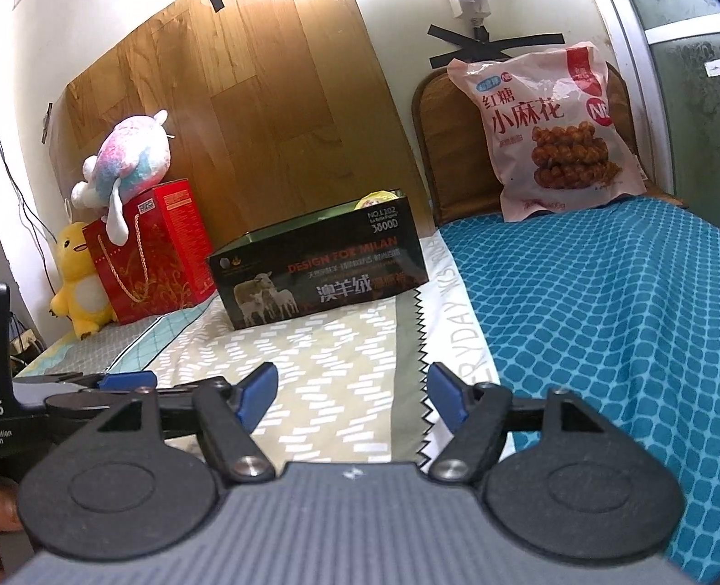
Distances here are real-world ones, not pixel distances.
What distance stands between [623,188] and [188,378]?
1.623 feet

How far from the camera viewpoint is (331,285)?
286mm

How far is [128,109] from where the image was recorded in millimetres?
415

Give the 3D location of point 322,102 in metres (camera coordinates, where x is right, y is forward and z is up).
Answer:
(-0.047, 0.388, 0.244)

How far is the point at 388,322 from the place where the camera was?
0.846 feet

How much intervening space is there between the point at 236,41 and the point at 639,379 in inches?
22.23

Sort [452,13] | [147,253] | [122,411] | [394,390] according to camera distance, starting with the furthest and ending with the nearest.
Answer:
[147,253] > [452,13] > [394,390] > [122,411]

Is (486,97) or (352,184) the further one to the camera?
(352,184)

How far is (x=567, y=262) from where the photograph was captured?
245mm

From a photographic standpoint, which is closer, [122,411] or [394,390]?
[122,411]

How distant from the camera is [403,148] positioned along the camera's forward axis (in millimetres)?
409

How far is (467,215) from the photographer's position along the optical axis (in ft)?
1.392

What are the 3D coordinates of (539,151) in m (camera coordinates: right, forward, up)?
(0.193, 0.305, 0.150)

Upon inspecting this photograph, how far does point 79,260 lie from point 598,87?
78.7 centimetres

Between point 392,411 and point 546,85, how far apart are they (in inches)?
14.47

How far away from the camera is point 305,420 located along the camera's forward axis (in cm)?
19.2

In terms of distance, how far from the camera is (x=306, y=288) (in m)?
0.289

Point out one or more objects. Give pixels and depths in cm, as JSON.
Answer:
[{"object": "blue cloth", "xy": [602, 310], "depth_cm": 17.9}]
